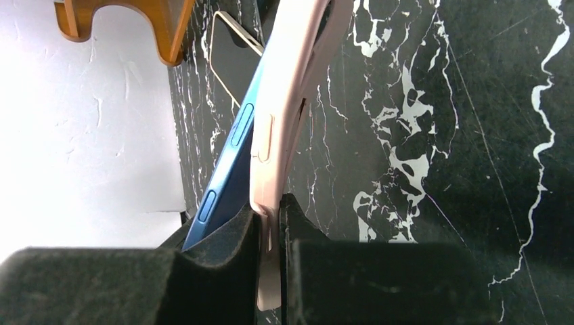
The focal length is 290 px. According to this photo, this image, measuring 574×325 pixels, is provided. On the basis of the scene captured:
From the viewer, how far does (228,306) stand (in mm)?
64

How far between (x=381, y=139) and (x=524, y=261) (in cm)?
9.7

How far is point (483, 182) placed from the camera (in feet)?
0.471

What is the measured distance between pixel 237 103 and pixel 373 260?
0.329m

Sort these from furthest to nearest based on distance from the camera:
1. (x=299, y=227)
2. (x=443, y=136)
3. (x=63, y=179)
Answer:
(x=63, y=179) → (x=443, y=136) → (x=299, y=227)

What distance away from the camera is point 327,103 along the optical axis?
22.9cm

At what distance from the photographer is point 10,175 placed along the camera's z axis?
1.809 feet

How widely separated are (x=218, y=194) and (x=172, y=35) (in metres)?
0.471

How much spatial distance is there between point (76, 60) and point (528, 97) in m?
0.711

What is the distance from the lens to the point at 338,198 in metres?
0.238

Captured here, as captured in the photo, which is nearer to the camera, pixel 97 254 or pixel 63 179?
pixel 97 254

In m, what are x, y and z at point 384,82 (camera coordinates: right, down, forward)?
(0.060, -0.051, 0.182)

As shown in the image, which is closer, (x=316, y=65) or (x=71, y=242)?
(x=316, y=65)

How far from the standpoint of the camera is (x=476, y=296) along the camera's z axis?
0.099 ft

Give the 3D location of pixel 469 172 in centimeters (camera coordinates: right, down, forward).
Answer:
(9.3, 0.3, 14.8)

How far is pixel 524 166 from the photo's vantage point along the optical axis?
129mm

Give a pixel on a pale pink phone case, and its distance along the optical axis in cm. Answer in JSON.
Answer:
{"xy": [284, 101], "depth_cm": 10.0}

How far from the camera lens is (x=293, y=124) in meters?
0.106
